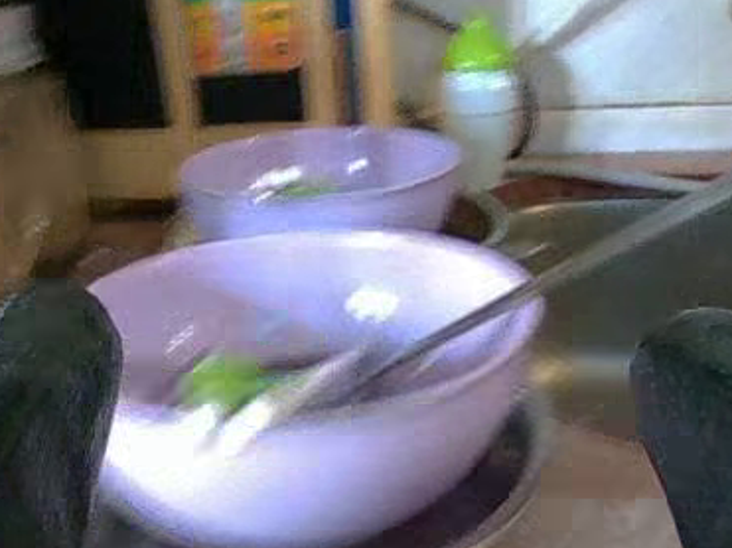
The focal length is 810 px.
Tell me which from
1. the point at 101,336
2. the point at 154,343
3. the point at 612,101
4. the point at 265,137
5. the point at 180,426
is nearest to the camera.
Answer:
the point at 101,336

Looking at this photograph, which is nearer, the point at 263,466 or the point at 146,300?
the point at 263,466

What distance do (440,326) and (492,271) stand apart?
2.6 cm

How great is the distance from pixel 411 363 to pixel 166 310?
90mm

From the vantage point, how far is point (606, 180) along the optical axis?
58.1cm

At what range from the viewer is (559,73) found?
635mm

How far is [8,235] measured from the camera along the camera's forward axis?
1.313ft

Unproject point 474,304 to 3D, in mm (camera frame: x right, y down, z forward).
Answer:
(36, 10, 266)

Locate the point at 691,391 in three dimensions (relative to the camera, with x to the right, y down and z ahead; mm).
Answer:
(35, 13, 86)

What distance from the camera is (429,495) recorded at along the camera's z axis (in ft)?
0.709

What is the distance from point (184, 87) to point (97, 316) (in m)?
0.422

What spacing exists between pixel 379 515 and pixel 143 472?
6.2 cm

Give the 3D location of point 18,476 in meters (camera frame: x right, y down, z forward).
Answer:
(-0.030, 0.018, 0.067)

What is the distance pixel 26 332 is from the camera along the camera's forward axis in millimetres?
84

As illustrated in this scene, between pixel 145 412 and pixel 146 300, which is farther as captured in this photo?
pixel 146 300

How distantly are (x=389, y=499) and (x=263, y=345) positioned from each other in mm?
100

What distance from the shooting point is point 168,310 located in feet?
0.919

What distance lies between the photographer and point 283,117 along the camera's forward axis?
49.3cm

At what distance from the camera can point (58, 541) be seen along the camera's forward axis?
0.077 meters

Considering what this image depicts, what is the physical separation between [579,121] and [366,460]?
511 millimetres

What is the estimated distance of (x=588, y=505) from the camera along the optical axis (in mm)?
251

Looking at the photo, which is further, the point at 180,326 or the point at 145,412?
the point at 180,326

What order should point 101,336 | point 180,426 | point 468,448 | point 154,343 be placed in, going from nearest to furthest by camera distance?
point 101,336
point 180,426
point 468,448
point 154,343
